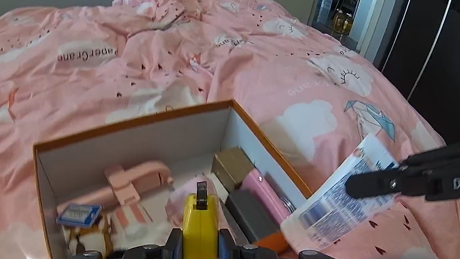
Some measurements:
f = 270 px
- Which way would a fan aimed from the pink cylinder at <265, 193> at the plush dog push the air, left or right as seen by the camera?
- Left.
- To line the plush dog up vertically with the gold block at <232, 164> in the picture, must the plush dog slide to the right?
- Yes.
